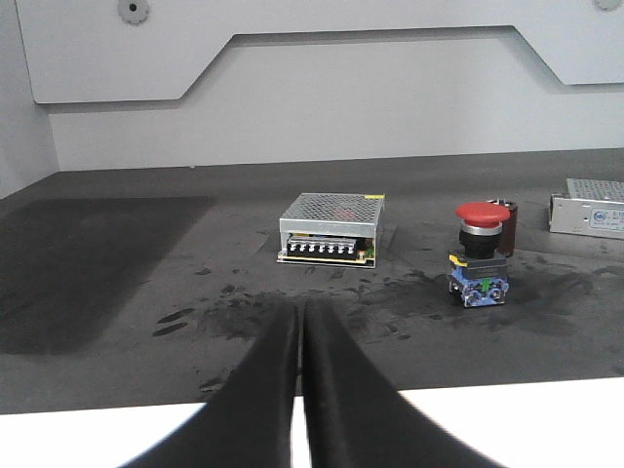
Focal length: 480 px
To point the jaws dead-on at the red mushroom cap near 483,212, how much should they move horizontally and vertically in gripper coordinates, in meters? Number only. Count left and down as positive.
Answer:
[-0.142, 0.063]
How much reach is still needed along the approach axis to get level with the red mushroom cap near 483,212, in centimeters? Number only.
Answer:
23.9
